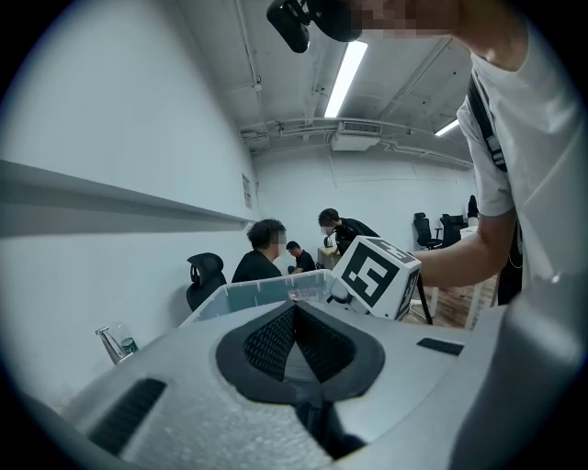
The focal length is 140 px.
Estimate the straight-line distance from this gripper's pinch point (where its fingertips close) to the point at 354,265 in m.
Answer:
0.073

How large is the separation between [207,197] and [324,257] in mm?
2135

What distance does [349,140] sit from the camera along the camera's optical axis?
96.47 inches

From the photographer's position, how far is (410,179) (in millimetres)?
3018

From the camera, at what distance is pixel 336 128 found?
235.9 centimetres

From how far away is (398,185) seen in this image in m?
3.018

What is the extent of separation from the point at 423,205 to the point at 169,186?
4984mm

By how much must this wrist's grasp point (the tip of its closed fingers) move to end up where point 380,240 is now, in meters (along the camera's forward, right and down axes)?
(0.042, 0.097, -0.044)

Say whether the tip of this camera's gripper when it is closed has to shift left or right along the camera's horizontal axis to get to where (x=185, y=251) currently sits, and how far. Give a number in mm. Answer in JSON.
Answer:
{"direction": "left", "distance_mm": 798}

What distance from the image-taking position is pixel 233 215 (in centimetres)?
153.0

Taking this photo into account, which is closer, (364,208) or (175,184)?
(175,184)

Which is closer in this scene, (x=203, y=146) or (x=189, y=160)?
(x=189, y=160)

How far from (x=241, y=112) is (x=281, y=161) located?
1.367 metres

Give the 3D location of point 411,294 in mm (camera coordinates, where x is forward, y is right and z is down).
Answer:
(124, 134, 70)

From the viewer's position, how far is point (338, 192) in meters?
2.987

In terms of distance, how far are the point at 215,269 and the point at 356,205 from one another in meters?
3.066

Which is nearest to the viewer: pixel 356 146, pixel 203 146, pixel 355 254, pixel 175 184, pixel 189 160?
pixel 355 254

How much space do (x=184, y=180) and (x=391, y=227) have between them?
3.903 metres

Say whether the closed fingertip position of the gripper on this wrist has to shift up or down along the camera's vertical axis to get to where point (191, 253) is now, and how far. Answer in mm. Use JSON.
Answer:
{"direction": "down", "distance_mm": 106}

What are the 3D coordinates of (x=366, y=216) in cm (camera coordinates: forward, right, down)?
(302.6, 168.3, -39.8)

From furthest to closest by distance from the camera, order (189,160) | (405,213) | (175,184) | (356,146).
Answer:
(405,213), (356,146), (189,160), (175,184)

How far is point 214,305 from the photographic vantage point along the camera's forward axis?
39.1 centimetres

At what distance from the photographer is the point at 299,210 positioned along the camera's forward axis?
296.2cm

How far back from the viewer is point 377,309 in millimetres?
119

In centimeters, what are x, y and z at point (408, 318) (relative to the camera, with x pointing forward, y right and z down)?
(123.7, 137.5, 103.4)

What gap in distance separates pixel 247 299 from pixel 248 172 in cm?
243.8

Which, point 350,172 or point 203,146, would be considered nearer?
point 203,146
